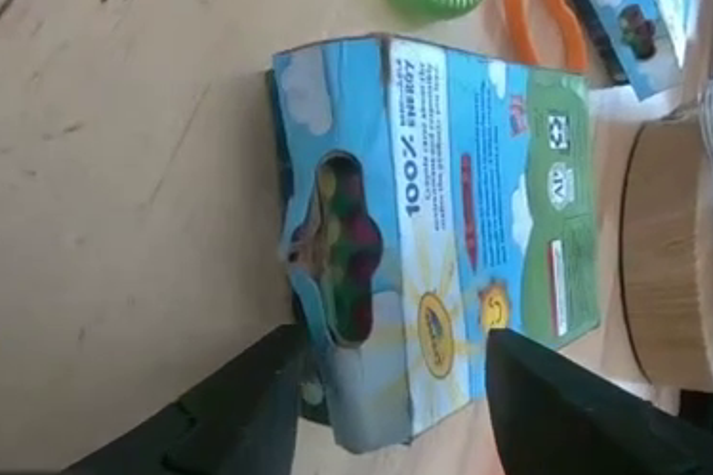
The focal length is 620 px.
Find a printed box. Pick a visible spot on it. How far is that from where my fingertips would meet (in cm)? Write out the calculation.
Where the fingertips would meet: at (408, 348), depth ≈ 10.9 cm
Printed box: at (431, 231), depth ≈ 11.3 cm
Ahead = object depth − fingertip depth = 11.3 − 10.9 = 0.4 cm
Right of the fingertips ≈ 0.5 cm
Down from the fingertips ≈ -2.1 cm
Distance = √(ahead² + right² + down²) = √(0.4² + 0.5² + (-2.1)²) = 2.2 cm
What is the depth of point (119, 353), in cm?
9.6
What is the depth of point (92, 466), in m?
0.059
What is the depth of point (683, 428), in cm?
6.8
